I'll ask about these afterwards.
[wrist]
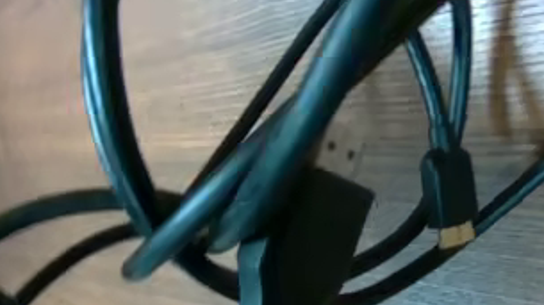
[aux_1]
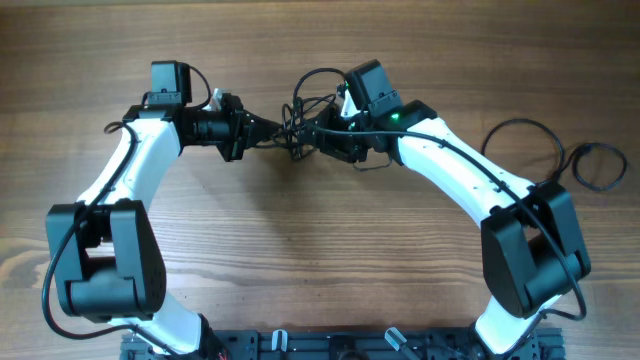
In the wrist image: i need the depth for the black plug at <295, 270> 0.096 meters
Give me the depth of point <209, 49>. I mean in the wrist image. 0.274 meters
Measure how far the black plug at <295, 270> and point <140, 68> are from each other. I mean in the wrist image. 0.248 meters
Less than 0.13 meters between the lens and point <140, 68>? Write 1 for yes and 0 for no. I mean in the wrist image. 0
